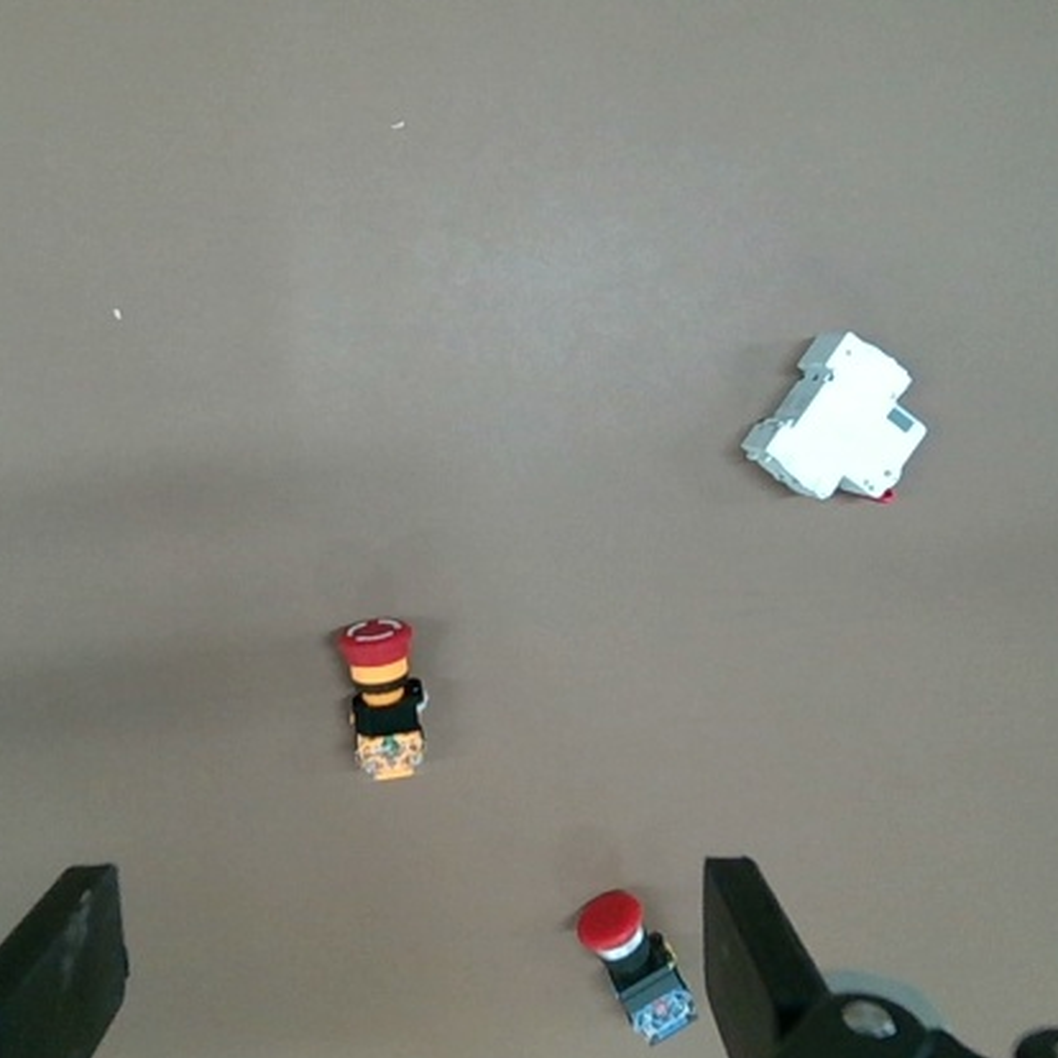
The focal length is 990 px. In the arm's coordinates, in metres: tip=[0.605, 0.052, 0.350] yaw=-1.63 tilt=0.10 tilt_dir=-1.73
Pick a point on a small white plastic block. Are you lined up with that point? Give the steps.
Small white plastic block: pixel (844, 435)
Going straight down, the gripper lands at: (384, 548)
Offset right in the image ≈ 0.233 m
Offset up in the image ≈ 0.055 m
Image right, in the arm's axes = (cos(yaw), sin(yaw)) = (cos(-1.63), sin(-1.63)) = (-0.059, -0.998)
Image up, in the arm's axes = (-sin(yaw), cos(yaw)) = (0.998, -0.059)
Move = offset right · image right + offset up · image up = 0.233 · (-0.059, -0.998) + 0.055 · (0.998, -0.059) = (0.041, -0.236) m
New position = tip + move = (0.605, 0.052) + (0.041, -0.236) = (0.646, -0.184) m
Distance to move = √(0.041² + (-0.236)²) = 0.240 m
Lined up (within 0.02 m)? 0.240 ≥ 0.02, so no
